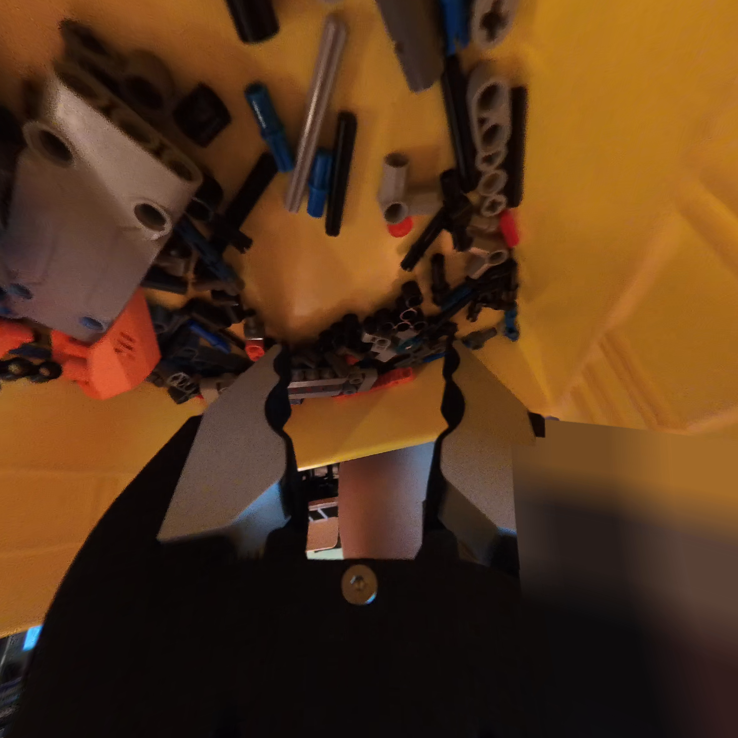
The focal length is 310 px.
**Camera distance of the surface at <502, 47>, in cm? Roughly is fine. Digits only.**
6

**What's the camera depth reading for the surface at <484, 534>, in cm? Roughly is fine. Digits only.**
6

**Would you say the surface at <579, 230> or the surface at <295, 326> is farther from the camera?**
surface at <295, 326>

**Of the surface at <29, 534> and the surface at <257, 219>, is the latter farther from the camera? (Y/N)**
N

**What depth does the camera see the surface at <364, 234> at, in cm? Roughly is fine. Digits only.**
10

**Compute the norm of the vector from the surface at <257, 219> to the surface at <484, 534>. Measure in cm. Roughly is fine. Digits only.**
10

